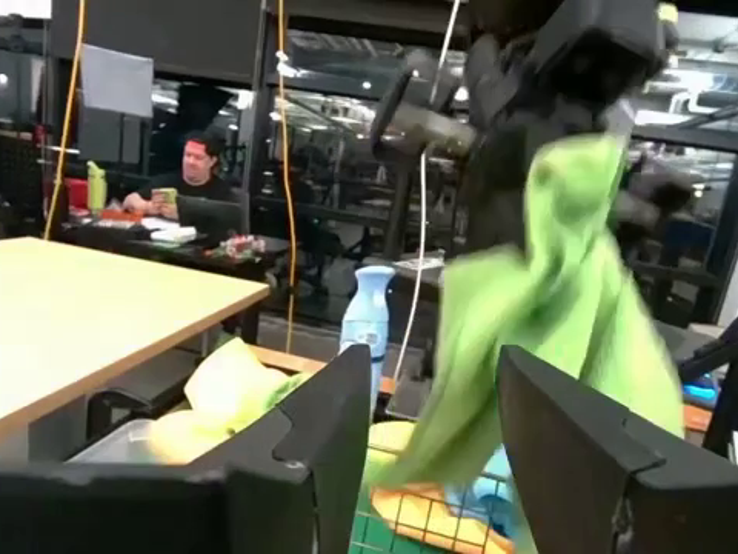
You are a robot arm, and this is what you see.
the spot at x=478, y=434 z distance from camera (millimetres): 207
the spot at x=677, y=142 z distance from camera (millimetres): 3189
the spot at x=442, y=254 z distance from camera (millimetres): 1313
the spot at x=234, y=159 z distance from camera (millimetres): 3533
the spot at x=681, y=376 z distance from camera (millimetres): 645
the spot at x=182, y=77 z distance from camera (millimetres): 3428
